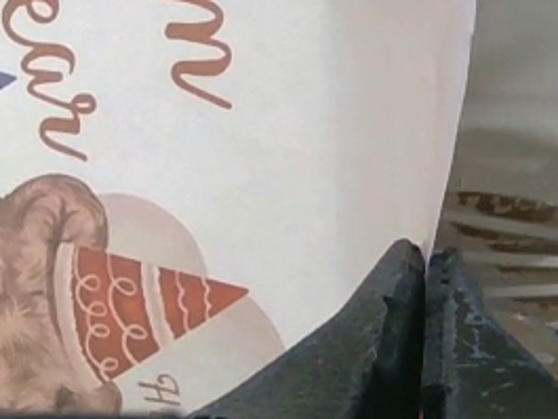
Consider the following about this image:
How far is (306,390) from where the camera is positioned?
0.089 metres

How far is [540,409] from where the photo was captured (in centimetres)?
7.9

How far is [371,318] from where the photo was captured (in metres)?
0.109

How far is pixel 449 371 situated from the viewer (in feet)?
0.297
